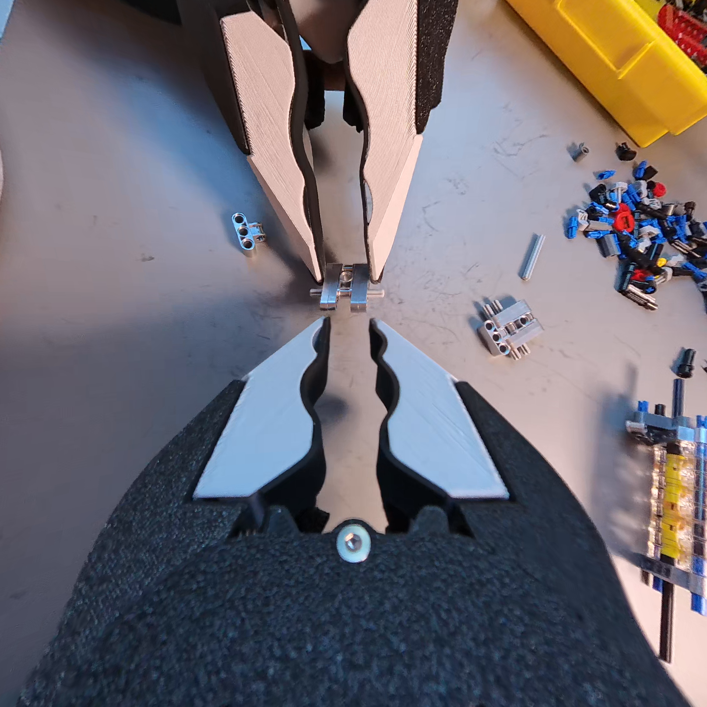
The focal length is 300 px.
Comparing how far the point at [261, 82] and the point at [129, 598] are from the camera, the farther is the point at [261, 82].
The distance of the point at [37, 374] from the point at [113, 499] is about 2.7 inches.
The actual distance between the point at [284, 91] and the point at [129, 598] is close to 6.1 inches.
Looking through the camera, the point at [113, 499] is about 5.2 inches away.
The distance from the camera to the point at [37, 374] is 5.4 inches.
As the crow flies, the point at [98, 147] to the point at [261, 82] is 4.8 inches.
